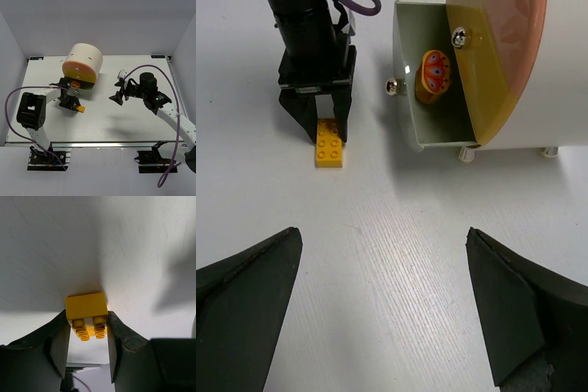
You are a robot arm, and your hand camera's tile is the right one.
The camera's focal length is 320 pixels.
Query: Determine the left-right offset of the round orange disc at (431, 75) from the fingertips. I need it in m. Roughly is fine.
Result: 0.05 m to the right.
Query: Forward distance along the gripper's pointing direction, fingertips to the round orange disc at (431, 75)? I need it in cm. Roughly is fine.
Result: 31 cm.
